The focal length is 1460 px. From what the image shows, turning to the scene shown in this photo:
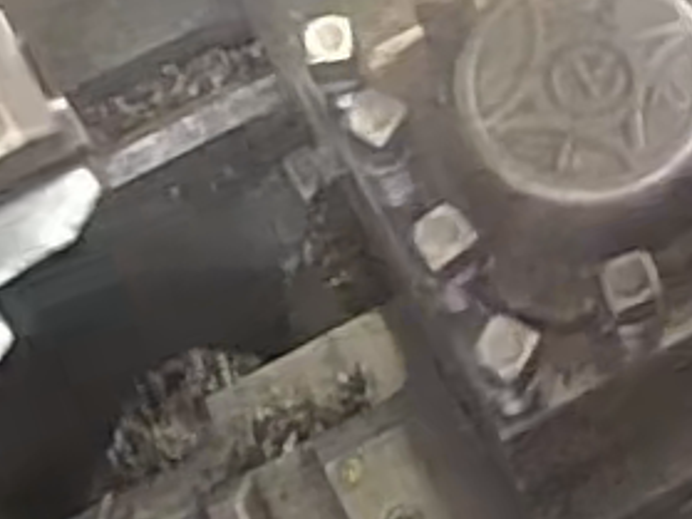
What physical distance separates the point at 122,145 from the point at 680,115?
1.256 ft

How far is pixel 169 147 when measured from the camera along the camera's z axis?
2.489ft

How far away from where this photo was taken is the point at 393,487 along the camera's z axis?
0.637m

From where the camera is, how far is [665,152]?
44.0 centimetres

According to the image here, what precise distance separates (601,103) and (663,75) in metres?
0.021

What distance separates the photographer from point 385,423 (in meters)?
0.652

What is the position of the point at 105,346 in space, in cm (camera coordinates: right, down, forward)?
(-15.3, 5.8, 98.8)

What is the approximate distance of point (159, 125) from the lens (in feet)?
2.521

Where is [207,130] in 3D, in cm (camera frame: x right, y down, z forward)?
(-6.7, -6.4, 75.9)

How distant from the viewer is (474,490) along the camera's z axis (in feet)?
2.038

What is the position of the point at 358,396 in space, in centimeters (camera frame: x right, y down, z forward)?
(0.6, 6.4, 69.6)

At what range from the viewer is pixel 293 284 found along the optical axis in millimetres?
811

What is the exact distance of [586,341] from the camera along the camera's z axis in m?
0.465

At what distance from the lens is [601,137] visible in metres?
0.446

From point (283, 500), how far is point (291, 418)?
0.053 meters
